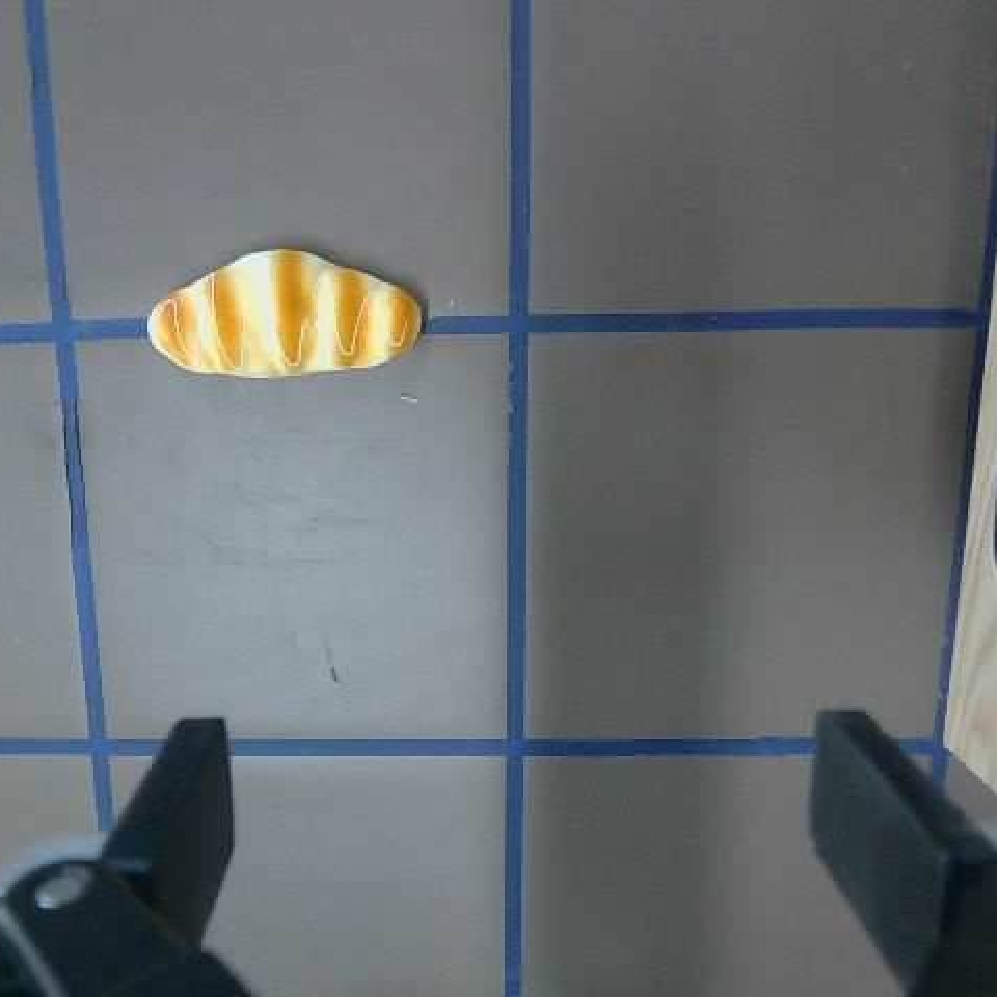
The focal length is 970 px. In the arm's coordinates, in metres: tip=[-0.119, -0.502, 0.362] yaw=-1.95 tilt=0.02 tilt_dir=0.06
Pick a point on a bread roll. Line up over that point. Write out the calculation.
Bread roll: pixel (285, 312)
Going straight down, the gripper lands at: (494, 440)
Error right in the image ≈ -0.101 m
Error up in the image ≈ 0.068 m
Image right, in the arm's axes = (cos(yaw), sin(yaw)) = (cos(-1.95), sin(-1.95)) = (-0.370, -0.929)
Image up, in the arm's axes = (-sin(yaw), cos(yaw)) = (0.929, -0.370)
Move = error right × image right + error up × image up = -0.101 × (-0.370, -0.929) + 0.068 × (0.929, -0.370) = (0.101, 0.069) m
Goal = tip + move = (-0.119, -0.502) + (0.101, 0.069) = (-0.018, -0.433) m
Length of the move = √(0.101² + 0.069²) = 0.122 m
Lined up before moving (within 0.02 m)? 0.122 ≥ 0.02, so no
